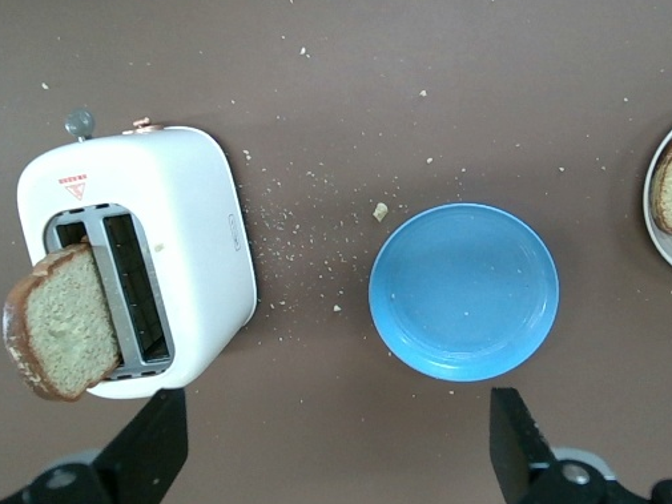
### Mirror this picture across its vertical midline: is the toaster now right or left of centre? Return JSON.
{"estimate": "right"}

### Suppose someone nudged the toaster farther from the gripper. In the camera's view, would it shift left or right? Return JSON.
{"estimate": "left"}

